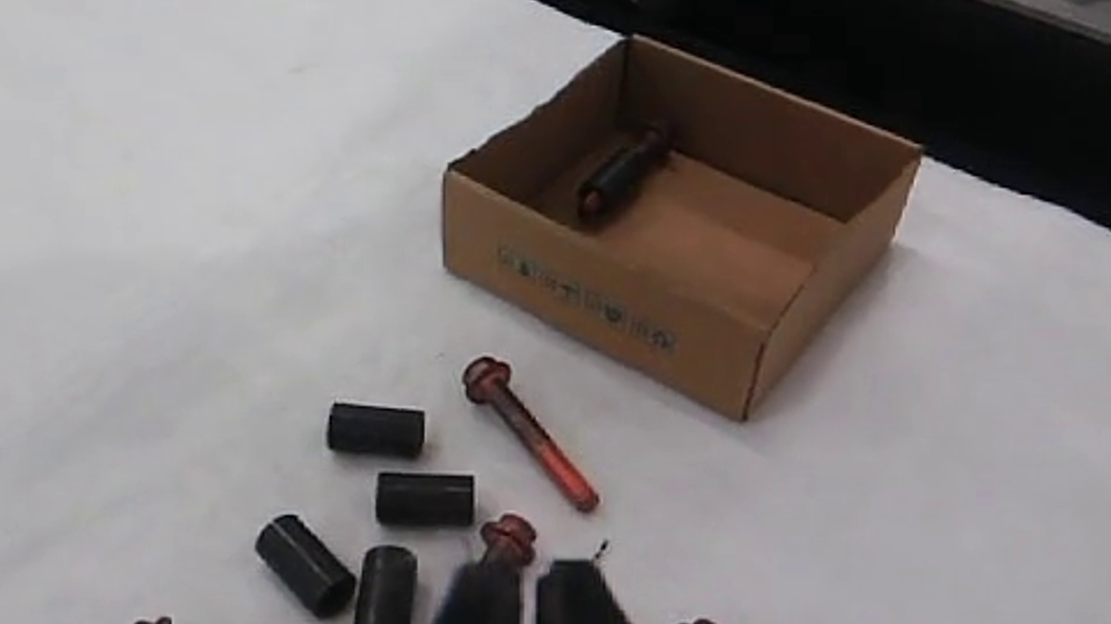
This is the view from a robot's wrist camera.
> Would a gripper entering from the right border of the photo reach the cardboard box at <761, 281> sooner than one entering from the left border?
yes
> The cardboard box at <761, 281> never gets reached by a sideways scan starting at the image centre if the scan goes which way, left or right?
left
